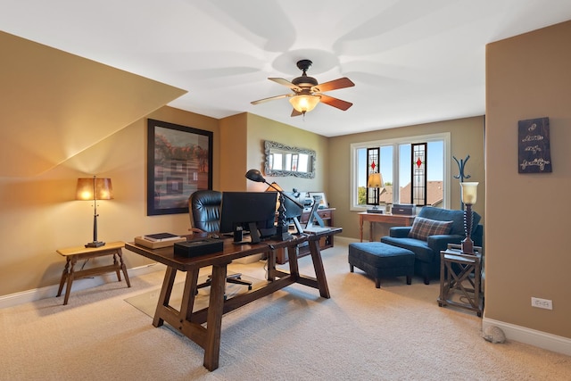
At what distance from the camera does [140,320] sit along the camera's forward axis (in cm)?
244

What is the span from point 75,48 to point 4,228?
1.98m

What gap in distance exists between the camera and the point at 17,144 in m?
2.48

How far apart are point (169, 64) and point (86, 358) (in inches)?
104

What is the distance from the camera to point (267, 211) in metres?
2.43

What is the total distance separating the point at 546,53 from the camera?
202cm

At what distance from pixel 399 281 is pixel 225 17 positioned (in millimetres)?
3558

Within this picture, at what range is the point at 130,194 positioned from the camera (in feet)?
11.9

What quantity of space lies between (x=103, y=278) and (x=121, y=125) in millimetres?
1969

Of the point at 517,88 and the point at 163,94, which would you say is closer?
the point at 517,88

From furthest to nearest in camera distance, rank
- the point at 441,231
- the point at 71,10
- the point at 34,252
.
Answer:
the point at 441,231 → the point at 34,252 → the point at 71,10

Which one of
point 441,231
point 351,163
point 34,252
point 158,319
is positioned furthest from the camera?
point 351,163

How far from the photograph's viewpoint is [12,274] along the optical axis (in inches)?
106

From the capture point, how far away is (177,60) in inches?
101

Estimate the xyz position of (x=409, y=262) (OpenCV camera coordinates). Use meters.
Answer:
(1.61, 0.94, 3.36)

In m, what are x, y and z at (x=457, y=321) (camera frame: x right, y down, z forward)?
(1.62, 1.23, 2.44)

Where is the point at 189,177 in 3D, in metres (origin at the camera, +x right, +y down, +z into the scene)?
(-1.59, -0.22, 4.30)

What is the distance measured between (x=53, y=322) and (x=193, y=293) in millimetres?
1430

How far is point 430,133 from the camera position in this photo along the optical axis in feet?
16.1

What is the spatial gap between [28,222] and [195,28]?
9.00ft

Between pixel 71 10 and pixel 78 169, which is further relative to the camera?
pixel 78 169

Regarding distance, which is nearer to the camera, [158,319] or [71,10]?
[71,10]

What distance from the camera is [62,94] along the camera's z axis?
2412mm
